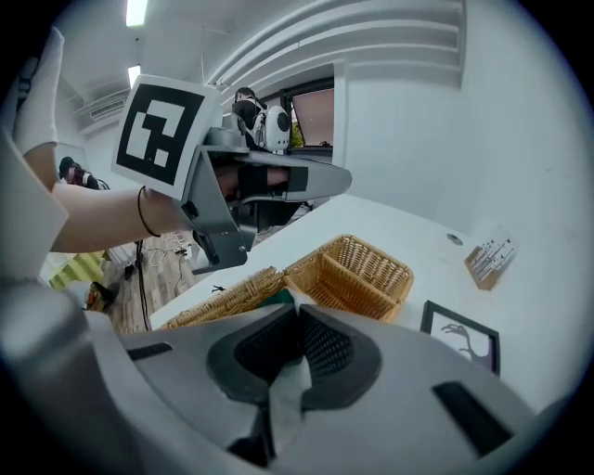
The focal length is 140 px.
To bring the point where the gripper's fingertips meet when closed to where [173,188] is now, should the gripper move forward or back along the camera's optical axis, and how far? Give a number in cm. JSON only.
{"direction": "back", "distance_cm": 4.3}

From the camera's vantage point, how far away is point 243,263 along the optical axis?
14.0 cm

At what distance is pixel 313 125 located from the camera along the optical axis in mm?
1500

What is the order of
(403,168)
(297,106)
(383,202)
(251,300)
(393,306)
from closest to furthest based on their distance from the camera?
1. (393,306)
2. (251,300)
3. (403,168)
4. (383,202)
5. (297,106)

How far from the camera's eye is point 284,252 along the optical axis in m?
0.35

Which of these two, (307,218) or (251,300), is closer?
(251,300)

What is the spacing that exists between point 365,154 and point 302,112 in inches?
42.56

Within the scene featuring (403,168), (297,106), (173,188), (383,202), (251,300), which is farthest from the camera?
(297,106)

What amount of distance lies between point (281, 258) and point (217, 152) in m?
0.28

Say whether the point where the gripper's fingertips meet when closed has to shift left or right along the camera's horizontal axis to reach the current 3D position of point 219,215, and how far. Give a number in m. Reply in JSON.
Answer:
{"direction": "left", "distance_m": 0.046}

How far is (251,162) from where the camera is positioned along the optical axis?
0.290 feet

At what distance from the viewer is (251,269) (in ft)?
1.00

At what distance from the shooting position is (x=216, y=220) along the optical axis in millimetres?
87

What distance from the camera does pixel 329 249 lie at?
0.22 m

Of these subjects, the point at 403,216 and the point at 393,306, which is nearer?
the point at 393,306

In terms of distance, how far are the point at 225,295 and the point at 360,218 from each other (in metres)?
0.46

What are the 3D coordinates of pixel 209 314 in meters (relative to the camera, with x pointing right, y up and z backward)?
(-0.103, -0.093, -0.131)

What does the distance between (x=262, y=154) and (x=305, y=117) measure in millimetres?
2015

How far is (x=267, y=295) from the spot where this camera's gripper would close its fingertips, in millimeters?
79

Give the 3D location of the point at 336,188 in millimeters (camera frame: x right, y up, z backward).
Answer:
(36, 44, -127)

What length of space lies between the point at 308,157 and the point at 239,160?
1890mm

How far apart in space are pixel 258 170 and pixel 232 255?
8.5 cm

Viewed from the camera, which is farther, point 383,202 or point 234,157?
point 383,202

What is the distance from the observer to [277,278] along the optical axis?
17.5 centimetres

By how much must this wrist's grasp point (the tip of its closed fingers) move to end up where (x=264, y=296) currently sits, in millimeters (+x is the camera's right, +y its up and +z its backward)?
(-37, -28, -63)

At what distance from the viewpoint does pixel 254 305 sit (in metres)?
0.16

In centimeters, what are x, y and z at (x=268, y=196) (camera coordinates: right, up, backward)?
(-2.5, 3.1, -10.9)
